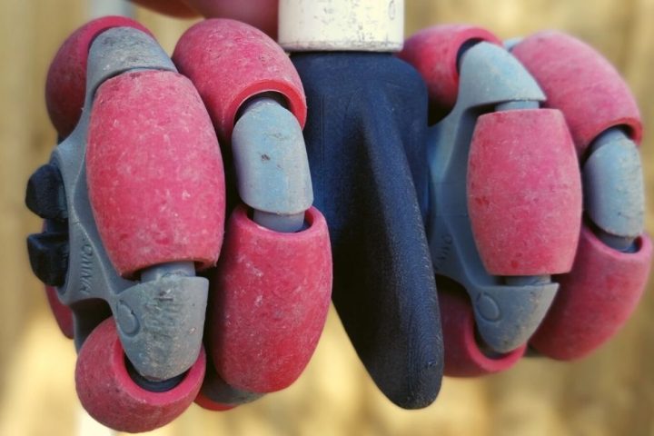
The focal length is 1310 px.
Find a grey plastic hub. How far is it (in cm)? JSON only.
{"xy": [92, 273], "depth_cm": 15.8}
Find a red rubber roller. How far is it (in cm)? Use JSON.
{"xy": [155, 173], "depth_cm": 14.5}
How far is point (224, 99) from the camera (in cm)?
15.4
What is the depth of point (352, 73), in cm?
17.2
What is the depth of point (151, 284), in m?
0.145
